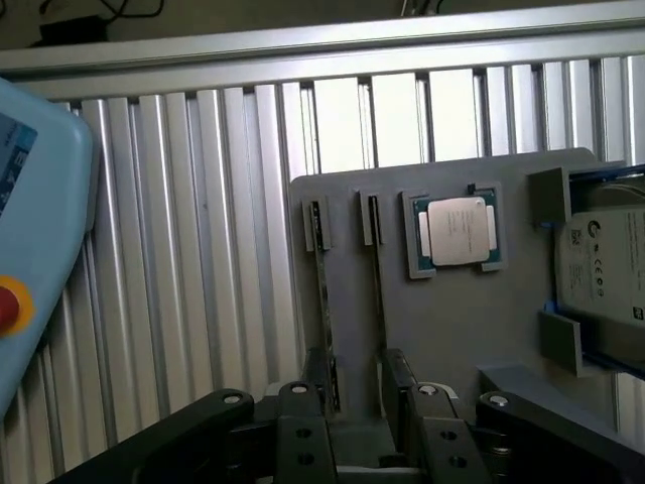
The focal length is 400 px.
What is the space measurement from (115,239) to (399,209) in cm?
19.8

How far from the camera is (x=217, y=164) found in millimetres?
275

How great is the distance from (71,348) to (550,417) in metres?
0.301

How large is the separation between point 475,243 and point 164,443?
0.725 feet

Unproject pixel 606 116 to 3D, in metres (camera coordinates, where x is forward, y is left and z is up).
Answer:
(0.274, -0.199, 0.091)

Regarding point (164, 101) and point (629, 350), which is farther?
point (164, 101)

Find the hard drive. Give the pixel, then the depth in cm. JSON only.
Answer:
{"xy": [605, 267], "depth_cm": 21.7}

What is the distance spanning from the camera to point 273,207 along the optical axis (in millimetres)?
276

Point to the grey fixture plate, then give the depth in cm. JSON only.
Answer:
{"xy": [455, 332], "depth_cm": 27.0}

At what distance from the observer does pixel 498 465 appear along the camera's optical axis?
94mm

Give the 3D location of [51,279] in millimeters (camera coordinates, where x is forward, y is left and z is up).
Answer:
(241, 166, -20)

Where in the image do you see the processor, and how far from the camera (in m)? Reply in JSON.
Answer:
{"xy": [457, 231], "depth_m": 0.254}

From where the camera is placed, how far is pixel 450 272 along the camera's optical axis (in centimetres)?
26.8

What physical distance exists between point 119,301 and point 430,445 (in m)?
0.258

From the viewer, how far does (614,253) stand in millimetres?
209

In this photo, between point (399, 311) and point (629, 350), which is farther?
point (399, 311)

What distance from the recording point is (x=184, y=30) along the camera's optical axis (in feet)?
3.546

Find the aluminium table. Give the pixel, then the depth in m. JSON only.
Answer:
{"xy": [181, 252], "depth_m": 0.278}

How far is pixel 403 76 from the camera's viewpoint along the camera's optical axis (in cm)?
27.2

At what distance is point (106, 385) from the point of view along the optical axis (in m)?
0.282

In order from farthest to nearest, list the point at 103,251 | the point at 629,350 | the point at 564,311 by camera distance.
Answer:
1. the point at 103,251
2. the point at 564,311
3. the point at 629,350

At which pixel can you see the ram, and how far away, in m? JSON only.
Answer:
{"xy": [377, 271], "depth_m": 0.262}
